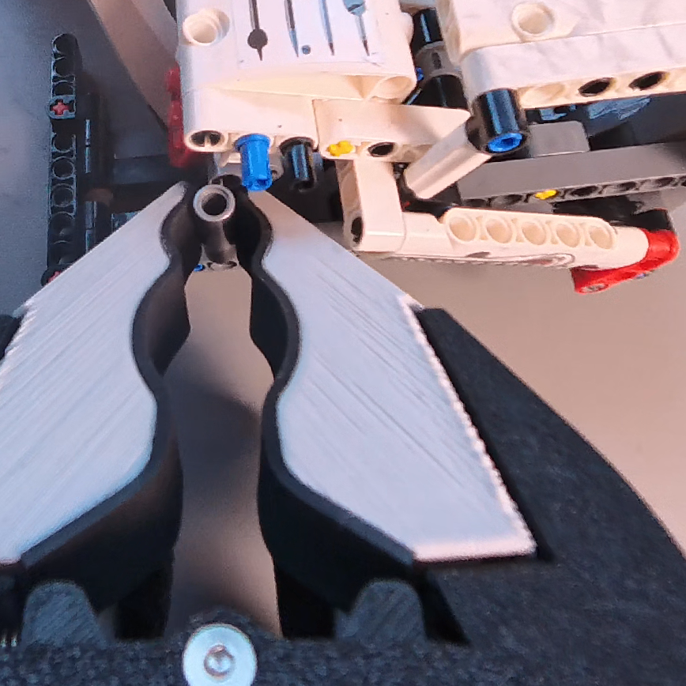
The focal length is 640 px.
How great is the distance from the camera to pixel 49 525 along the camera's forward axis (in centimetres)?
6.5

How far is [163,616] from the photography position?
144 mm

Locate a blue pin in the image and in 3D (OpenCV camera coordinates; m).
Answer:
[254,156], at (-0.016, -0.031, 0.101)

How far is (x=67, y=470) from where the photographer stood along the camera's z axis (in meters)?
0.070

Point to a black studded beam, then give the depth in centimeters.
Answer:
[63, 144], 15.5 centimeters

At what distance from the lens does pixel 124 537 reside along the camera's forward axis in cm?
6.9

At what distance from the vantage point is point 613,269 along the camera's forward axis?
0.150 meters

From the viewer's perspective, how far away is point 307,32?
102 mm

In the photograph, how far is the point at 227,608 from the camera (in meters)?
0.148
